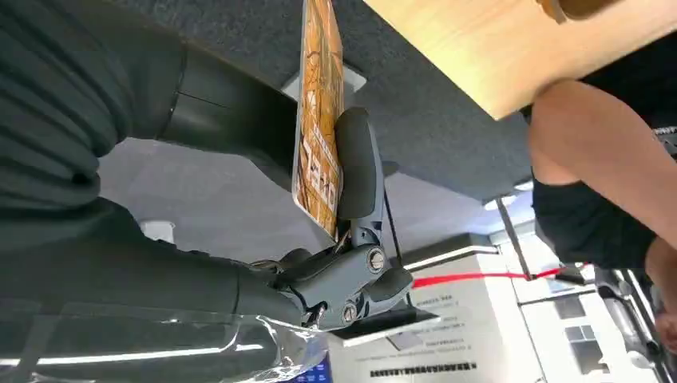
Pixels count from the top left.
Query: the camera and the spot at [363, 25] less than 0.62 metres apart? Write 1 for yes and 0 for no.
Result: 0
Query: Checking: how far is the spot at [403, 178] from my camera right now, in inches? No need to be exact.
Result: Close to 106 inches.
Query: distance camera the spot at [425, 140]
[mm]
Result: Depth: 2171 millimetres.
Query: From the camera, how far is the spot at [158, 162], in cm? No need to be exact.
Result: The depth is 187 centimetres.
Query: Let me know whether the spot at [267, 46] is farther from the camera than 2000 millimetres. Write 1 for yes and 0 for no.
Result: 0
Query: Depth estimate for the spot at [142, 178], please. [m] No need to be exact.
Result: The spot at [142, 178] sits about 1.98 metres away.
